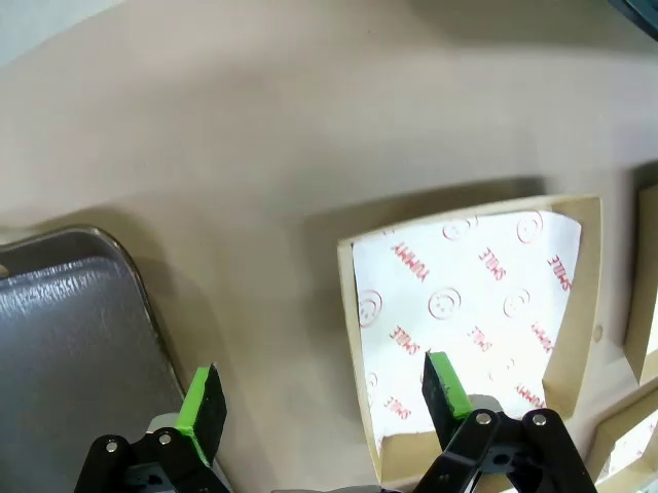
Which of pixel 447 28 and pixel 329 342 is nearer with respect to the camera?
pixel 447 28

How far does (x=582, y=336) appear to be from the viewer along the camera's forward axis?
0.177 m

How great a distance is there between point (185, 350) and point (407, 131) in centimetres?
15.5

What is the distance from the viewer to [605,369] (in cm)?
21.1

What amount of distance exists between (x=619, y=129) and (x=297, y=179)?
0.192 metres

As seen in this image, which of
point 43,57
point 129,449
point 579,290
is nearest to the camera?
point 129,449

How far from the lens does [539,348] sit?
0.650 ft

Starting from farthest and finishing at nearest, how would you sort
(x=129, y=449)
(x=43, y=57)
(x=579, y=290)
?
(x=579, y=290) > (x=43, y=57) > (x=129, y=449)

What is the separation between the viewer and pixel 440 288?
0.596ft

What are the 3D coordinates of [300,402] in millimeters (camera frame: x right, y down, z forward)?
(-15, 83, 194)

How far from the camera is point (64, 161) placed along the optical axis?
0.151 metres

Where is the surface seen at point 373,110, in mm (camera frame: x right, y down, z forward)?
(20, -63, 157)

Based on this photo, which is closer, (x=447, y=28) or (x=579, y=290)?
(x=447, y=28)

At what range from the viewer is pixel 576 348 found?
18.1 cm

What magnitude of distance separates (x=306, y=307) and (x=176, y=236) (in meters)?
0.071

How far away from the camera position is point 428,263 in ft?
0.581

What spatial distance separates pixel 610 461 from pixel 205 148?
36.6cm

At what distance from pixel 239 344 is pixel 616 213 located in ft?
0.765

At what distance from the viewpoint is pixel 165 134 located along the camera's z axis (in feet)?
0.500

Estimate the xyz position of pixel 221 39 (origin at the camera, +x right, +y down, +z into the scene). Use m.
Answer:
(-0.047, -0.095, 0.143)

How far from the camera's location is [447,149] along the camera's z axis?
0.536 ft

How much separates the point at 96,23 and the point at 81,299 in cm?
14.4

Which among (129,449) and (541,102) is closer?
(129,449)
